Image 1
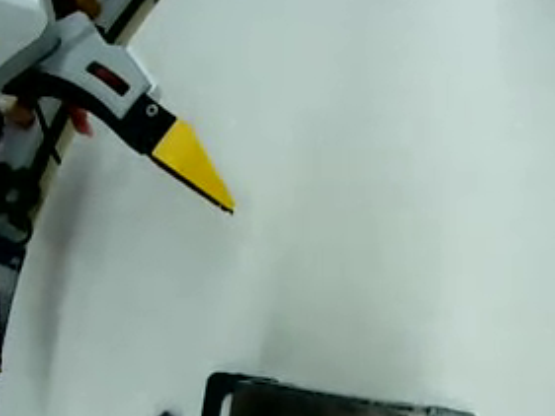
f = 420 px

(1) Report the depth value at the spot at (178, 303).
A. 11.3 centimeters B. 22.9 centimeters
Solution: B
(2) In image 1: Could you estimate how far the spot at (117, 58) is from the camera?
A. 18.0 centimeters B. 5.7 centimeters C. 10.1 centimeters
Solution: A
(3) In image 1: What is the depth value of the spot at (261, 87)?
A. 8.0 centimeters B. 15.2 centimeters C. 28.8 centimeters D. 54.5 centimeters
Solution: C
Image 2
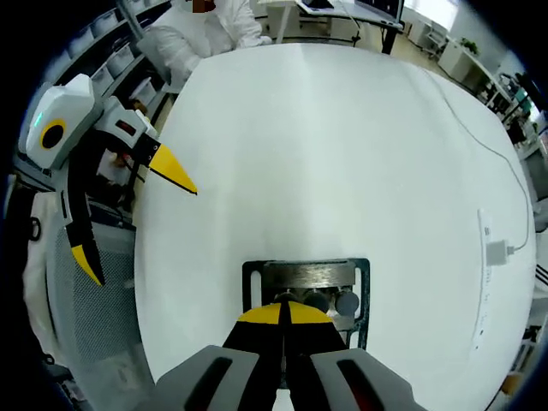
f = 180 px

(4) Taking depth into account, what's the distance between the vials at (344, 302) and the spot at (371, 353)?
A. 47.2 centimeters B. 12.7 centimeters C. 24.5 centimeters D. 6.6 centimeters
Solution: B
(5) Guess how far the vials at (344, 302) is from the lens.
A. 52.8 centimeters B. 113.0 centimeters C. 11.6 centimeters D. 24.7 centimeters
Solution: C
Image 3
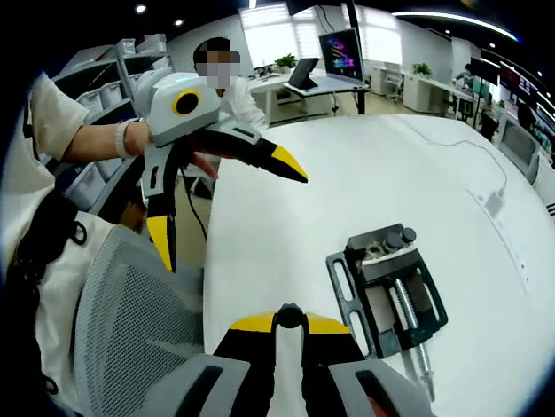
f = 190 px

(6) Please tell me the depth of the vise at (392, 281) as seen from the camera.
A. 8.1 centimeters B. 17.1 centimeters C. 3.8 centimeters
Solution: B
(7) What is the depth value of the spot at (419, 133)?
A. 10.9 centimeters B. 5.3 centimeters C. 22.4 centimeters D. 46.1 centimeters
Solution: D
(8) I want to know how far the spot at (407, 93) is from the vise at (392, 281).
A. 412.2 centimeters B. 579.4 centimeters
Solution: A
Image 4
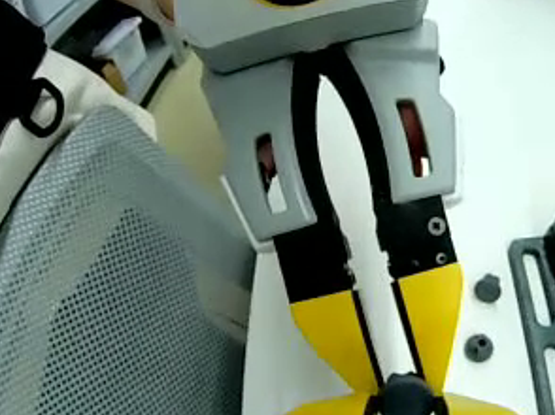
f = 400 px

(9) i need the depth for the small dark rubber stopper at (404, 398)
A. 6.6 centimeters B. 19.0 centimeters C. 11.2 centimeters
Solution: C
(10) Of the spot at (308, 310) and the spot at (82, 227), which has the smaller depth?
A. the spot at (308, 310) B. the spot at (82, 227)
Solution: A
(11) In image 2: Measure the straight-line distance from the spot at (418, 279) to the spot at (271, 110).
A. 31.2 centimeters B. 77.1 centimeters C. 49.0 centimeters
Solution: A
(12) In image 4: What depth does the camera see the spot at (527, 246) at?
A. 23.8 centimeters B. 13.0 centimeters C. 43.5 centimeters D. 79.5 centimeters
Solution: A
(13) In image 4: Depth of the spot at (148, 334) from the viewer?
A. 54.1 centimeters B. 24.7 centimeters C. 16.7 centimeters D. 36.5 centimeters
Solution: B
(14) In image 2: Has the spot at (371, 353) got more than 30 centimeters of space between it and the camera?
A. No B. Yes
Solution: A
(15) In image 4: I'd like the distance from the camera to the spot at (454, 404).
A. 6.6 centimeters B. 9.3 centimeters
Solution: B
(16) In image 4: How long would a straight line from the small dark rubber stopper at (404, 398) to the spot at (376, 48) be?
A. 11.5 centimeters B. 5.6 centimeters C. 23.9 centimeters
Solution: A
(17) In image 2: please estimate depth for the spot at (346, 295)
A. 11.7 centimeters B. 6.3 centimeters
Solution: A
